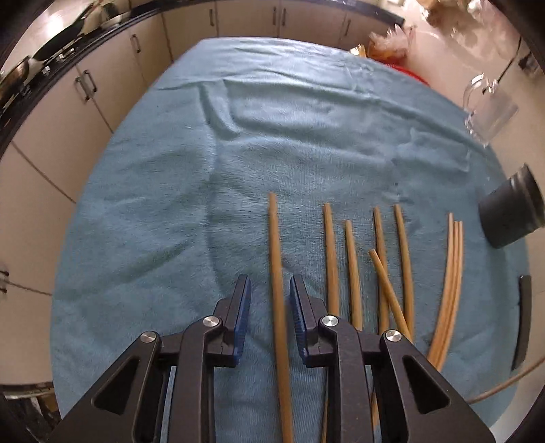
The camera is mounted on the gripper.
| the point at (282, 124) distance from viewpoint | 18.5 cm |
| which nearer the point at (120, 156) or the point at (215, 69) | The point at (120, 156) |
| z offset the point at (311, 168) from the point at (273, 330) | 4.7 cm |
| the point at (249, 166) depth from viewpoint | 16.3 cm |
| distance camera to the point at (198, 166) | 16.0 cm |
